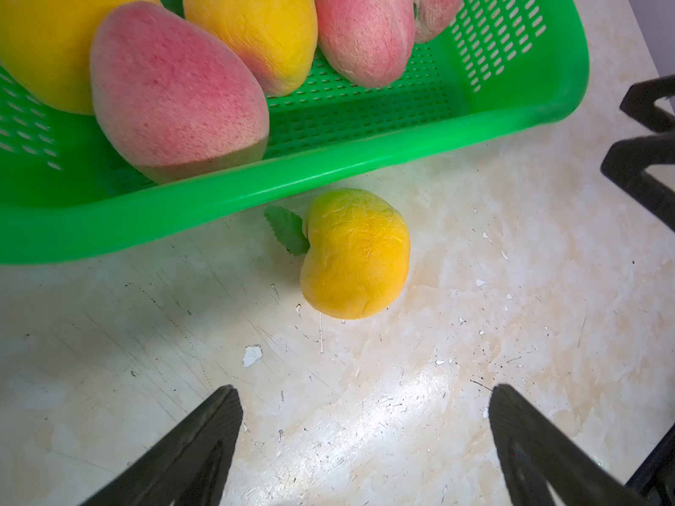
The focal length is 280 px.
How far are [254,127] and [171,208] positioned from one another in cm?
5.6

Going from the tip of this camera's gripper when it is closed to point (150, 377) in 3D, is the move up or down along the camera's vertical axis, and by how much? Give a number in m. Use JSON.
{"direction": "down", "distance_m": 0.021}

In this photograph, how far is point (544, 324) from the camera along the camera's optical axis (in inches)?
10.38

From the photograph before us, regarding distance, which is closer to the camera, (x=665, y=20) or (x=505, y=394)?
(x=505, y=394)

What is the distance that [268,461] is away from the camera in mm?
190

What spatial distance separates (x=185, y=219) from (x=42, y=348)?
0.451 ft

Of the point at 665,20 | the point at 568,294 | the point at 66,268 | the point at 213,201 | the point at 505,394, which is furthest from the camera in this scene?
the point at 665,20

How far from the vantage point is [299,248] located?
0.172 metres

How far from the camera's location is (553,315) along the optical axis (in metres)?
0.268

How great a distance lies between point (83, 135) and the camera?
0.601 feet

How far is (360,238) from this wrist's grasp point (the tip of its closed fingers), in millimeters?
77

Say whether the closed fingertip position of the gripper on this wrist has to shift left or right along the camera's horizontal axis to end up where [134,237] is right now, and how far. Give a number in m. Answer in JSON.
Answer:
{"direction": "left", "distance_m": 0.075}

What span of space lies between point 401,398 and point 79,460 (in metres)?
0.194

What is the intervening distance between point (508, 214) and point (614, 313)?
6.76 inches

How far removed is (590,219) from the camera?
301 mm

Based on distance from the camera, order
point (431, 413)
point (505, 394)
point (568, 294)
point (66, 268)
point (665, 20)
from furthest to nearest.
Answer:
point (665, 20) → point (568, 294) → point (431, 413) → point (66, 268) → point (505, 394)

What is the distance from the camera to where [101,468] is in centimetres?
16.9

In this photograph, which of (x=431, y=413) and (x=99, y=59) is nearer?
(x=99, y=59)

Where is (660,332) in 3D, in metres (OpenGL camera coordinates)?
(0.385, -0.089, -0.307)

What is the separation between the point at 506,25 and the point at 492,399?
27.6cm

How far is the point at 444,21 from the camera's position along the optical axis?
0.223 metres

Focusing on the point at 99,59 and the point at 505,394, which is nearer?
the point at 505,394

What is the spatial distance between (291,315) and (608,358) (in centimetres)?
33.4

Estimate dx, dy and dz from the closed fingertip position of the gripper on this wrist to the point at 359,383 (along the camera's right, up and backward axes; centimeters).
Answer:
(0.9, -4.3, -11.5)

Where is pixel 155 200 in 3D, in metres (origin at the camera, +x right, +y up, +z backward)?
(-0.063, 0.017, -0.103)

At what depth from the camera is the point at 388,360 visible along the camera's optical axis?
21.9 centimetres

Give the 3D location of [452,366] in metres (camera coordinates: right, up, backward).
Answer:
(0.097, -0.089, -0.232)
